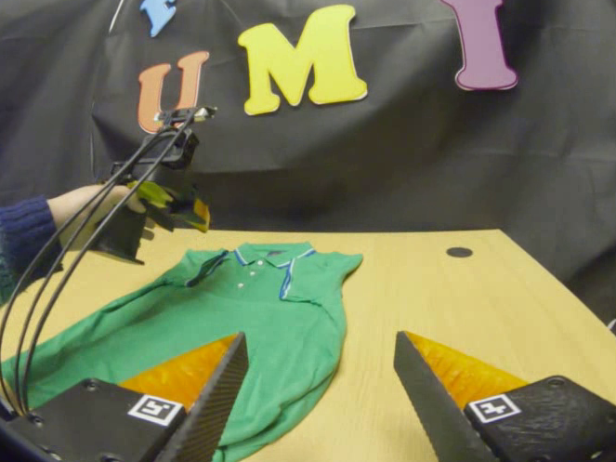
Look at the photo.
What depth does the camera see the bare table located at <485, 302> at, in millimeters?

355 millimetres.

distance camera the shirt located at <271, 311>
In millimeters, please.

408 millimetres.

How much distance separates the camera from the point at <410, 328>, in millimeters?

335 millimetres.

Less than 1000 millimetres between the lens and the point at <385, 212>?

Yep.

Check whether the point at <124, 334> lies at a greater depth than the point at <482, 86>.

Nope.

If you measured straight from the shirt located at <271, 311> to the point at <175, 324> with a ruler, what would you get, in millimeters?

144 millimetres.

